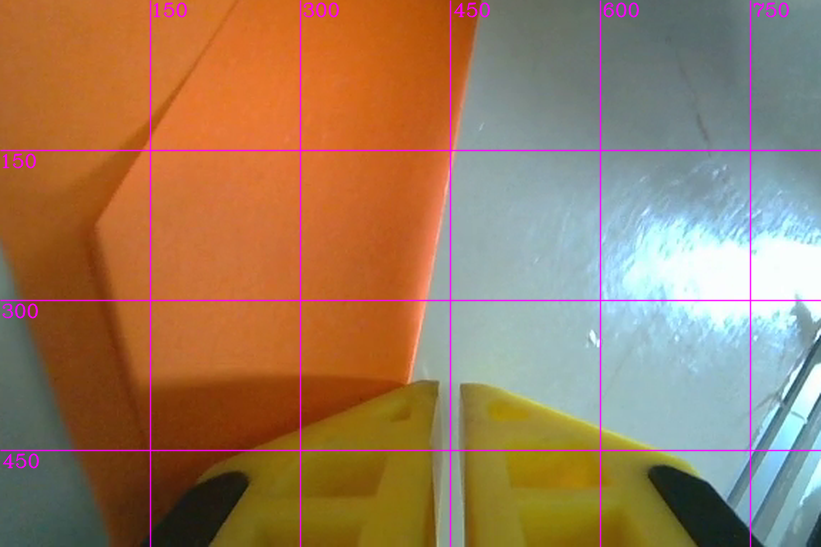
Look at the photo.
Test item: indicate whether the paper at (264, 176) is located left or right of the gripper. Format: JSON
{"result": "left"}

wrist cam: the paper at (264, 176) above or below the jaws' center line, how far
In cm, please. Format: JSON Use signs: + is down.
{"down_cm": -4.4}

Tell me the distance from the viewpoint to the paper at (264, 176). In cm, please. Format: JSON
{"result_cm": 7.2}

